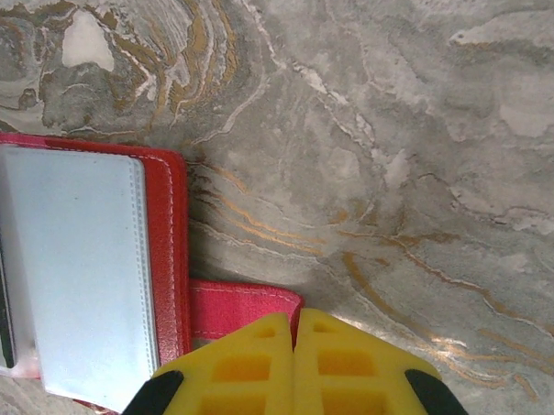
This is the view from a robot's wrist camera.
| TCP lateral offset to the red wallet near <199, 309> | Left by 3.0 centimeters |
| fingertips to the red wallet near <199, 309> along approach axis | 2.0 centimeters |
